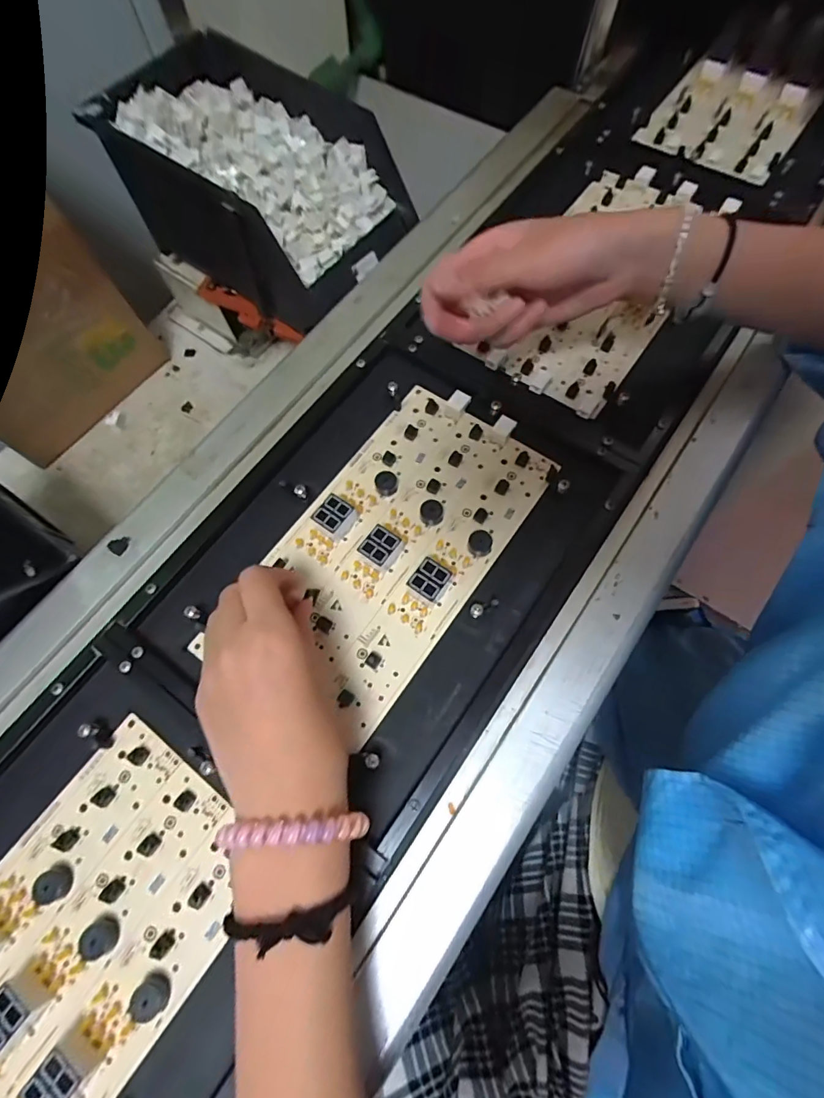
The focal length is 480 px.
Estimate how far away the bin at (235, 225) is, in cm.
43.9
